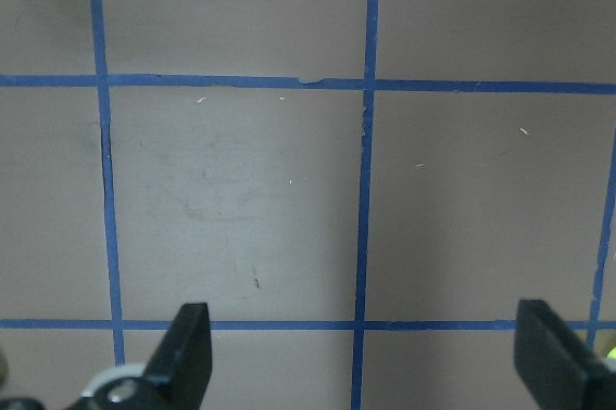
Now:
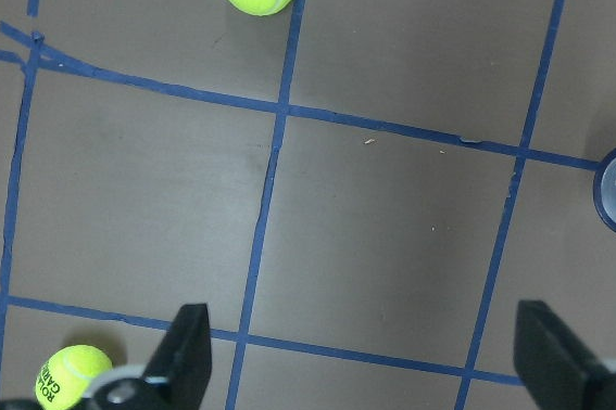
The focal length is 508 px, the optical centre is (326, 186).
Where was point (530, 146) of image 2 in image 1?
[377, 77]
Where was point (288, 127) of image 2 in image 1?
[113, 99]
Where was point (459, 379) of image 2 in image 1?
[351, 332]
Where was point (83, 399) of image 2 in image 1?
on the gripper
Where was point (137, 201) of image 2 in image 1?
out of view
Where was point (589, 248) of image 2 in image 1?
[463, 176]
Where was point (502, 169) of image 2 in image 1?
[351, 106]
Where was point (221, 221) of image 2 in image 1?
[66, 209]
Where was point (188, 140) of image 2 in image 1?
[12, 130]
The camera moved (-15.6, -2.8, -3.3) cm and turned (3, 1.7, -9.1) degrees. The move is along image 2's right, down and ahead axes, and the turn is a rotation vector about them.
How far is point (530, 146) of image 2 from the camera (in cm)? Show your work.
Same point in image 1: (377, 77)
Lens distortion: small
With the camera's turn undone = (377, 77) rotated by (-3, -1.7, 9.1) degrees = (376, 113)
Parallax in x = 376 − 530 = -154 px
Pixels from centre = 376 − 326 = 50 px
Depth = (focal length × move right − pixels from centre × move ahead) / parallax = (508 × (-15.6) − 50 × (-3.3)) / (-154) = (-7924.8 − (-165)) / (-154) = -7759.8 / (-154) = 50.4 cm
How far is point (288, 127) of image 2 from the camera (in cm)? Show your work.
Same point in image 1: (113, 99)
Lens distortion: small
With the camera's turn undone = (113, 99) rotated by (-3, -1.7, 9.1) degrees = (112, 91)
Parallax in x = 112 − 288 = -176 px
Pixels from centre = 112 − 326 = -214 px
Depth = (focal length × move right − pixels from centre × move ahead) / parallax = (508 × (-15.6) − (-214) × (-3.3)) / (-176) = (-7924.8 − 706.2) / (-176) = -8631 / (-176) = 49.0 cm
